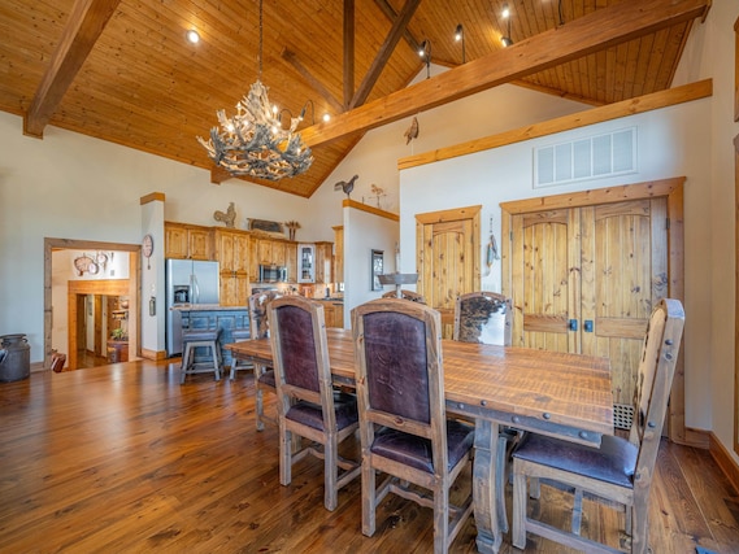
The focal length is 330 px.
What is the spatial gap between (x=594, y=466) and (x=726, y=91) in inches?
110

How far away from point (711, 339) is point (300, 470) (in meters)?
3.31

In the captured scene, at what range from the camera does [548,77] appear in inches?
209

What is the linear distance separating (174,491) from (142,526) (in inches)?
12.0

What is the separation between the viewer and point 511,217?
3.58 metres

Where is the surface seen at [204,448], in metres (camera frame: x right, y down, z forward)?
(-1.31, 1.36, 2.65)

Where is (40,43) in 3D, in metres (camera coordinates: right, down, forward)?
(-4.18, -2.98, 4.29)

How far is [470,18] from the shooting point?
4686 mm

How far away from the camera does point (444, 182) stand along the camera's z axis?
4.11 m

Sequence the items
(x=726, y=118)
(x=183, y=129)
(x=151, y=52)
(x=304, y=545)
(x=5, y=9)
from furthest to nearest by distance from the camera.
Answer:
1. (x=183, y=129)
2. (x=151, y=52)
3. (x=5, y=9)
4. (x=726, y=118)
5. (x=304, y=545)

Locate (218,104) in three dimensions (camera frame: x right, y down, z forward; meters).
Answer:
(-2.71, -3.12, 6.02)

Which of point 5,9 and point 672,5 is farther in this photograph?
point 5,9

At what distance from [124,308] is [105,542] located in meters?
7.60

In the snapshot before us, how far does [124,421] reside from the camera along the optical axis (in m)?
3.18

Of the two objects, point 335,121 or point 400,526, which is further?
point 335,121

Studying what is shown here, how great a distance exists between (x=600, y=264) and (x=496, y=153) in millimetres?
1595

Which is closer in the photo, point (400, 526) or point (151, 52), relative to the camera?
point (400, 526)

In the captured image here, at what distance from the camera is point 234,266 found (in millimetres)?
7319

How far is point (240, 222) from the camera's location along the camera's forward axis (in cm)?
795

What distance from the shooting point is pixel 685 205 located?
2717 millimetres

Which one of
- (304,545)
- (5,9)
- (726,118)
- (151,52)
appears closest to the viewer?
(304,545)

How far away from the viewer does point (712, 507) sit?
188 centimetres

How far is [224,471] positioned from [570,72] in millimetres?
6325
